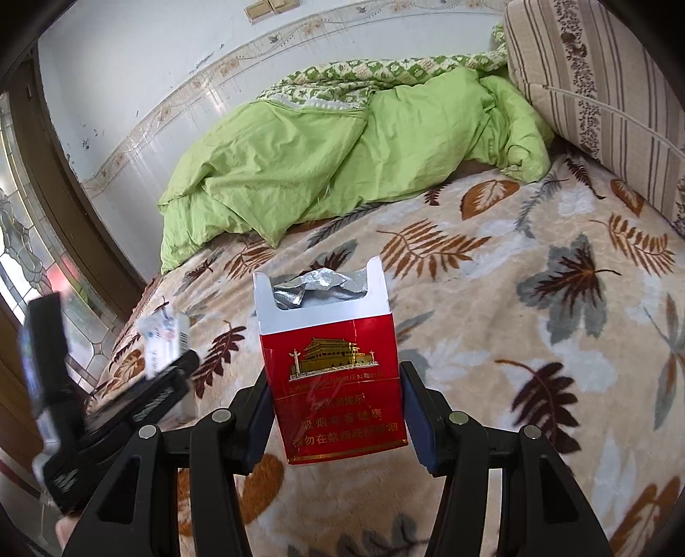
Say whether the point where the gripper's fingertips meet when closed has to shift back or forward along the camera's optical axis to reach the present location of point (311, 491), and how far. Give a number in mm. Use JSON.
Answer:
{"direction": "forward", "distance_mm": 35}

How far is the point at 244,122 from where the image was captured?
494 mm

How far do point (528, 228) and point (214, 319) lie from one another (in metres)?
0.50

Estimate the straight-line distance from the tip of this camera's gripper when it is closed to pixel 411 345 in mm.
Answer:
133

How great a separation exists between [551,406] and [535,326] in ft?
0.27

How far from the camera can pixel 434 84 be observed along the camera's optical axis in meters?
0.43

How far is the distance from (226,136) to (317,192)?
27.1cm

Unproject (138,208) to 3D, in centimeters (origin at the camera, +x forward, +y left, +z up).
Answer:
(84.2, 85.2, 37.1)

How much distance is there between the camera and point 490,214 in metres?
0.34

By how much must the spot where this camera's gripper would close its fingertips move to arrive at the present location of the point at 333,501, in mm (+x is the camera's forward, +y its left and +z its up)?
(24, 4, -118)

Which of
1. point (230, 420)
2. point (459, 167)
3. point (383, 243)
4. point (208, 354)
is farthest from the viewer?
point (459, 167)

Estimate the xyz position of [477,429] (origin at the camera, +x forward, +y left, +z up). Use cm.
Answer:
(6.8, -4.5, -4.3)

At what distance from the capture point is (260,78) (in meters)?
0.60

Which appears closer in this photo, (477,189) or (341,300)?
(341,300)

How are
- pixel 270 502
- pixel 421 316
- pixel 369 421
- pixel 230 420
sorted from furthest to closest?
pixel 421 316 > pixel 270 502 > pixel 369 421 > pixel 230 420

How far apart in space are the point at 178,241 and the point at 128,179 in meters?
0.57

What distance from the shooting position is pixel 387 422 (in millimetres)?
101

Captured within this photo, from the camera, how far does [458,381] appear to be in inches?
7.63

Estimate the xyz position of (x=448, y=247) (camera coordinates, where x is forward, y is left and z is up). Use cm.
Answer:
(32.5, -14.8, 6.5)

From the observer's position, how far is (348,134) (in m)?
0.47

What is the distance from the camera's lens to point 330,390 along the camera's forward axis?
102mm

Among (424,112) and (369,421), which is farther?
(424,112)

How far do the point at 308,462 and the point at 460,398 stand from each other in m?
0.14

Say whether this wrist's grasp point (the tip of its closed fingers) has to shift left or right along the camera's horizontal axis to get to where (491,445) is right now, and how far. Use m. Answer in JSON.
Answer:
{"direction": "right", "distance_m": 0.048}

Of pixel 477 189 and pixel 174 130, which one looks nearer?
pixel 477 189

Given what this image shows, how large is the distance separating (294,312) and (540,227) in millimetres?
356

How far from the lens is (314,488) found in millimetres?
166
